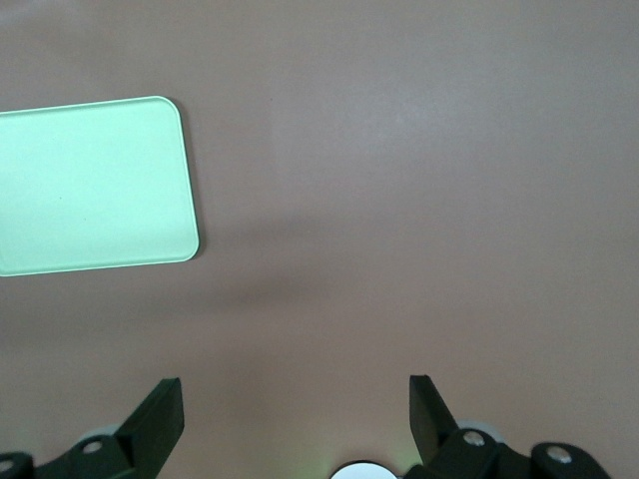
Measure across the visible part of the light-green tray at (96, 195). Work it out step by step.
Physical size: about 26.9 cm
Edge pixels: (86, 104), (100, 268)
Apparent size = sqrt((100 - 86)^2 + (268 - 104)^2) = 165 px
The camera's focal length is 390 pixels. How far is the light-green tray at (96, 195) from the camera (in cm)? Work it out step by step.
Depth = focal length * physical size / apparent size = 390 * 26.9 / 165 = 63.6 cm
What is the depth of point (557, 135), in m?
0.594
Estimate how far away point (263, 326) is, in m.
0.673
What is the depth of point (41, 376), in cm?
70.7
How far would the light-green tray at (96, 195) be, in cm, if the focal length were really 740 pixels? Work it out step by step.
Depth = focal length * physical size / apparent size = 740 * 26.9 / 165 = 120.6 cm
